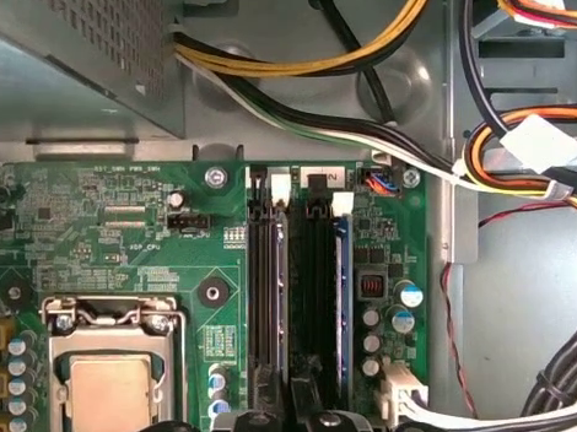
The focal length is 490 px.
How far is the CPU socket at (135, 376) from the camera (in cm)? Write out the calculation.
Real span ≈ 5.0 cm
Endpoints: (48, 382), (186, 373)
Apparent span = √((186 − 48)² + (382 − 373)²) = 138 px
Distance from the camera = focal length × real span / apparent span = 490 × 5.0 / 138 = 17.8 cm
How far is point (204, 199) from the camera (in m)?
0.183
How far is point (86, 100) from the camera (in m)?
0.099
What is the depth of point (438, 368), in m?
0.189
